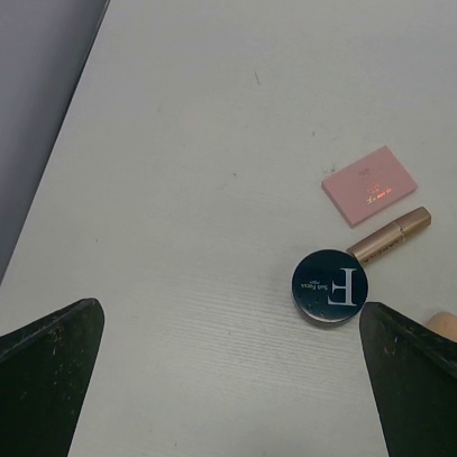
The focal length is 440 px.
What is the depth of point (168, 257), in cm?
40.8
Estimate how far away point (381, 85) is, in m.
0.45
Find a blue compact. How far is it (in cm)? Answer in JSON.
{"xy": [330, 286], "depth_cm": 36.3}
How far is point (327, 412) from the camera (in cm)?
35.7
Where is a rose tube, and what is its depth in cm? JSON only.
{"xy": [390, 234], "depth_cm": 38.1}
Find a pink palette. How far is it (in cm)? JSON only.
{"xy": [371, 185], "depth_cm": 40.7}
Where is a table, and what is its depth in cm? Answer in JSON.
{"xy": [230, 118], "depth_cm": 44.9}
